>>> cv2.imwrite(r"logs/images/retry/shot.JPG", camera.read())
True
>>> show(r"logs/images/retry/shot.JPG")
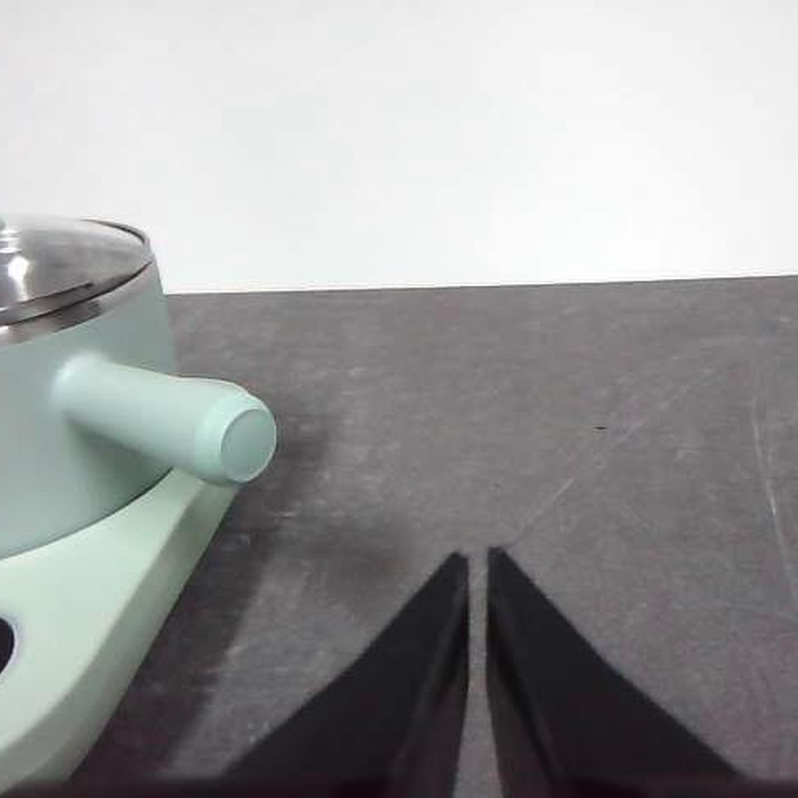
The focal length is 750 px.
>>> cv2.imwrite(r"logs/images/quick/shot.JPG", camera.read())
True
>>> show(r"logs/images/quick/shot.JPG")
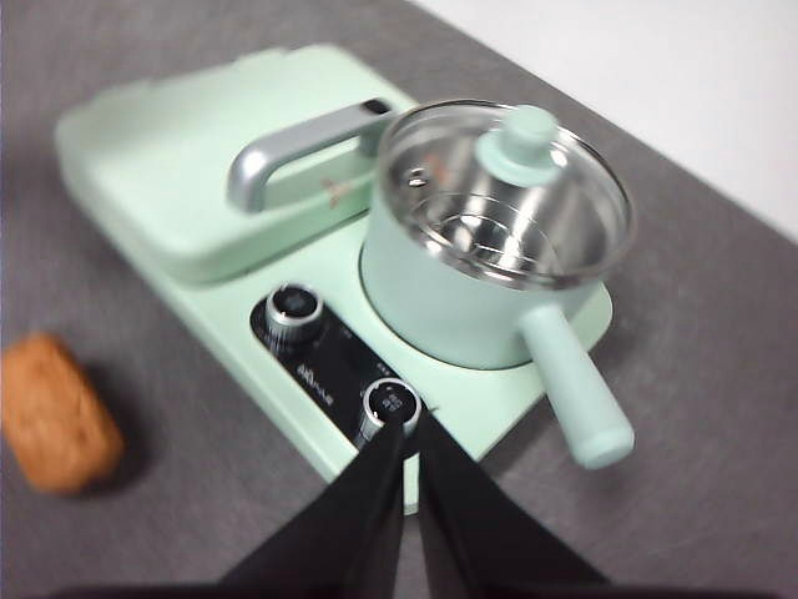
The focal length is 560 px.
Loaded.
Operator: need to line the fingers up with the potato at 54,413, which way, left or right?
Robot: Left.
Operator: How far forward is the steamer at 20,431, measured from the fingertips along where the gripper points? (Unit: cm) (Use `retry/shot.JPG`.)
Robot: 14.3 cm.
